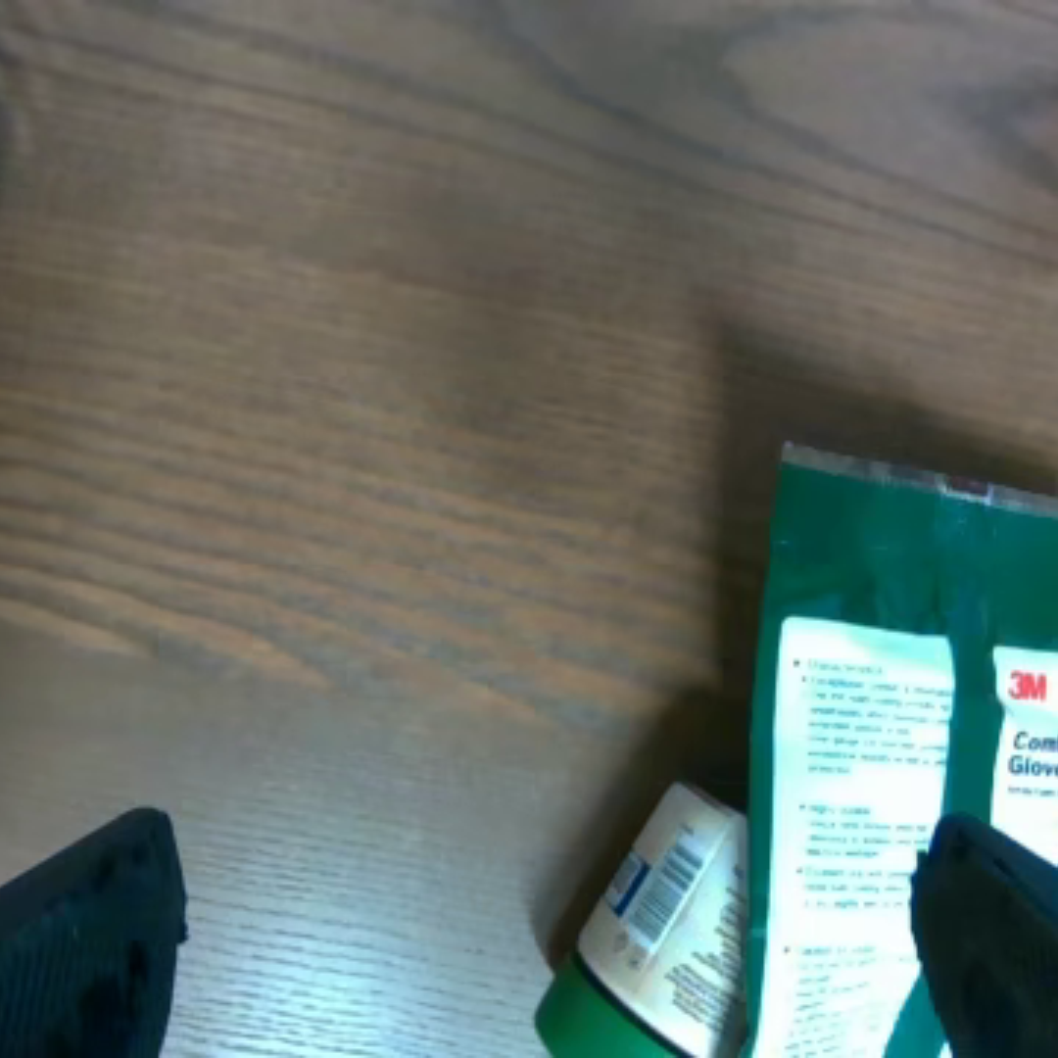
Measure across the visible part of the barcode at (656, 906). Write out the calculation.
Actual size ≈ 2.7 cm
Endpoints: (637, 938), (690, 850)
Apparent size = √((690 - 637)² + (938 - 850)²) = 103 px
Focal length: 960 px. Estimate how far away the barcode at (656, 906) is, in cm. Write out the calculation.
Depth = focal length · actual size / apparent size = 960 · 2.7 / 103 = 25.2 cm
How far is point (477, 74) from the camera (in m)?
0.347
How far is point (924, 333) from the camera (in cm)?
34.6
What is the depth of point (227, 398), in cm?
32.4
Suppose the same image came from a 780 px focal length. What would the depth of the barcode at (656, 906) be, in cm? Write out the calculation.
Depth = focal length · actual size / apparent size = 780 · 2.7 / 103 = 20.4 cm
